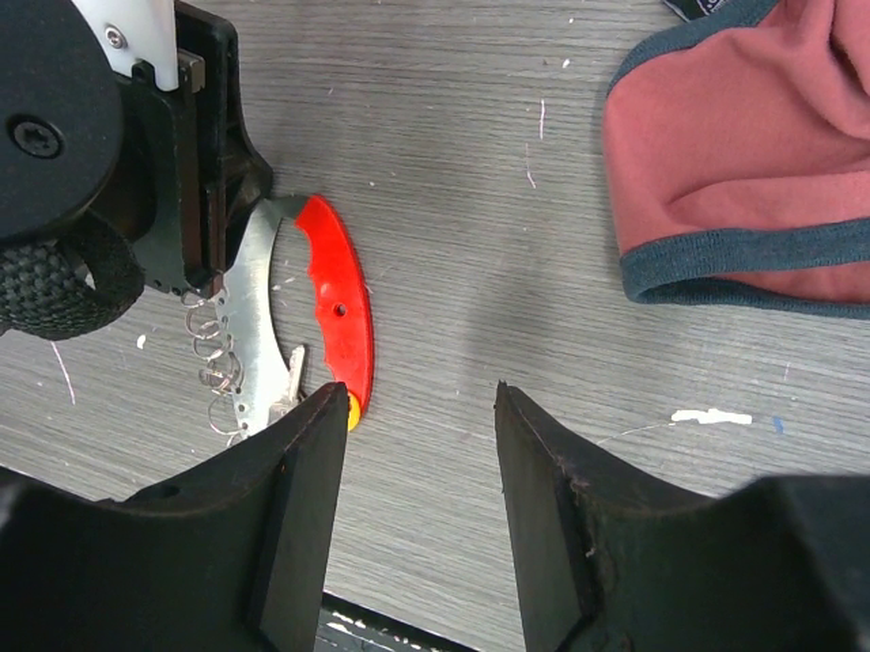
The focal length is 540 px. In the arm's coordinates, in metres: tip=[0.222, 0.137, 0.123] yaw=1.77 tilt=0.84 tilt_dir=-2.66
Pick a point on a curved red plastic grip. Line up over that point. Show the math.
Curved red plastic grip: at (343, 311)
Where the gripper would land: (493, 353)
Gap right in the image ≈ -0.078 m
Gap up in the image ≈ 0.020 m
Image right, in the arm's axes = (cos(yaw), sin(yaw)) = (cos(1.77), sin(1.77)) = (-0.198, 0.980)
Image up, in the arm's axes = (-sin(yaw), cos(yaw)) = (-0.980, -0.198)
Move = gap right × image right + gap up × image up = -0.078 × (-0.198, 0.980) + 0.020 × (-0.980, -0.198) = (-0.004, -0.080) m
Target = tip + move = (0.222, 0.137) + (-0.004, -0.080) = (0.218, 0.057) m
Length of the move = √((-0.004)² + (-0.080)²) = 0.080 m
Lined up before the move (within 0.02 m)? 0.080 ≥ 0.02, so no
